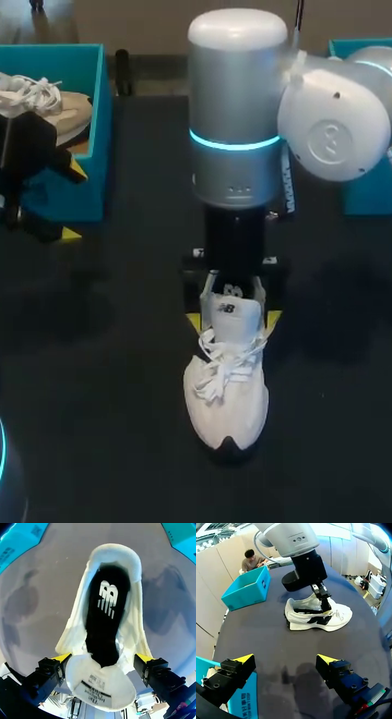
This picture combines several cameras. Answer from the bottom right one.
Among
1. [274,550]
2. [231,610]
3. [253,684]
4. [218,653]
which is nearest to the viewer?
[253,684]

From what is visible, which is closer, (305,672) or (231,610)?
(305,672)

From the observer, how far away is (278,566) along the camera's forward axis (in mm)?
1591

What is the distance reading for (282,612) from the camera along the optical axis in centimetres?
43.0

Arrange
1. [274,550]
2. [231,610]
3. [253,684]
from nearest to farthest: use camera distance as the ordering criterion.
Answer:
1. [253,684]
2. [231,610]
3. [274,550]

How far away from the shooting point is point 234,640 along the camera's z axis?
14.33 inches

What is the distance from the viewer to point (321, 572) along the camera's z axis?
169mm

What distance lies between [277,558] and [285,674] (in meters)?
2.182

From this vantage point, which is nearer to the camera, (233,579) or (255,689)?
(255,689)

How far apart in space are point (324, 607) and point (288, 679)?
26.5 cm

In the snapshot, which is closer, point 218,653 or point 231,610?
point 218,653

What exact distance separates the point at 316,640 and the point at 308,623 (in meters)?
0.074

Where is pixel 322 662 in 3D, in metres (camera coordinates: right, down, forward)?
(0.036, 0.049, 0.091)

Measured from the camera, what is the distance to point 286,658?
0.290m

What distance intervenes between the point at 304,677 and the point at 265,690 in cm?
14.3

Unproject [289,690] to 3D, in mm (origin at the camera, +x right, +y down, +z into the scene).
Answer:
(-9, 230, 217)

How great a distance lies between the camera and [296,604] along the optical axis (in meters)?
0.334

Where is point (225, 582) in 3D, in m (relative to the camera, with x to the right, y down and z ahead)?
(-1.767, -1.033, 1.561)

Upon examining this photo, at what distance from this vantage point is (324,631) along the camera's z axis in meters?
0.335

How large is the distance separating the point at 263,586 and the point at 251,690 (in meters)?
0.566

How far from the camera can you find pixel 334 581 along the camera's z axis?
0.555 m

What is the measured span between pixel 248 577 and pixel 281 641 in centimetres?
72.0

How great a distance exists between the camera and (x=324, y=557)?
1.669m
